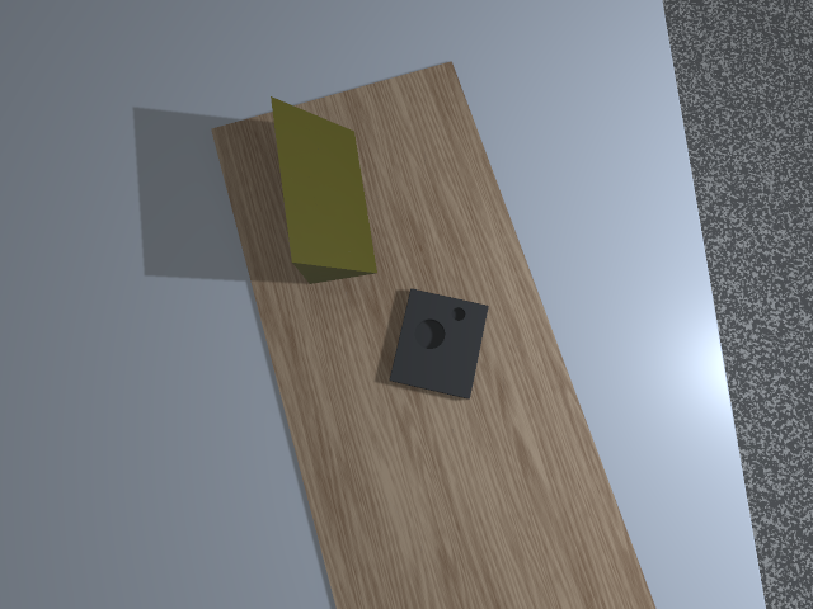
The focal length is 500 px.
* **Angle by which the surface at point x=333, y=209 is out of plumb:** 41°
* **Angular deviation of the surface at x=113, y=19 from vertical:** 90°
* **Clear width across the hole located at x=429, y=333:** 1 inch
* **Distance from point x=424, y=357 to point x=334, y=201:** 6 inches
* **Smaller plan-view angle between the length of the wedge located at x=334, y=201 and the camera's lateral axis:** 81°
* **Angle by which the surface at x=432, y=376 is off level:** 0°
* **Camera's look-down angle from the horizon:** 79°
